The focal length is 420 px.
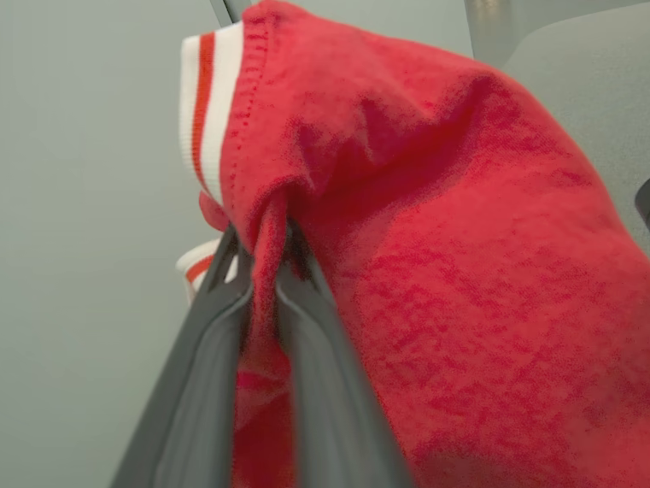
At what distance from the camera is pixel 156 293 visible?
58.3cm

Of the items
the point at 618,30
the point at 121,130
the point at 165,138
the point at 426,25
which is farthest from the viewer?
the point at 426,25

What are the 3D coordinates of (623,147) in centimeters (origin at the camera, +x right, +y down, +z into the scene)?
(41.3, -13.7, 63.4)

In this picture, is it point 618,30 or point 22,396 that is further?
point 618,30

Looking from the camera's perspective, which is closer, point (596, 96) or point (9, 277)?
point (9, 277)

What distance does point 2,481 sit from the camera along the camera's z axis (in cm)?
43.9

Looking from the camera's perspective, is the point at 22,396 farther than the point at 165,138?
No

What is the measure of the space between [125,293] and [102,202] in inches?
5.11

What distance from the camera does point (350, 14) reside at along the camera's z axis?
2.941ft

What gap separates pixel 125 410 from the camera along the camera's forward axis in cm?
56.1

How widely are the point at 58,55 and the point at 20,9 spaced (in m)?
0.06

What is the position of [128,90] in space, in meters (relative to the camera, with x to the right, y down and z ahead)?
(-0.260, -0.206, 0.507)

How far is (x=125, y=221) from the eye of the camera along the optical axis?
0.53m

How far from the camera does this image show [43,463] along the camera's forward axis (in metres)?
0.47

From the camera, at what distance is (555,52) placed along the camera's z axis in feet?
3.33

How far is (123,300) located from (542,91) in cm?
86.0

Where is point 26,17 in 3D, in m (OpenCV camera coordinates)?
(-0.331, -0.254, 0.392)

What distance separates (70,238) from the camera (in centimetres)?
47.0

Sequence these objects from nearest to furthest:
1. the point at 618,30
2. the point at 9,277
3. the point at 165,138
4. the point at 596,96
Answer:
the point at 9,277 → the point at 165,138 → the point at 596,96 → the point at 618,30

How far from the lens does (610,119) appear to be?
709 mm

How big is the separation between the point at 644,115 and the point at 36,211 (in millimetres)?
865

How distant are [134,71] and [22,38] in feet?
0.47

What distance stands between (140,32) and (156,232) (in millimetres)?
278
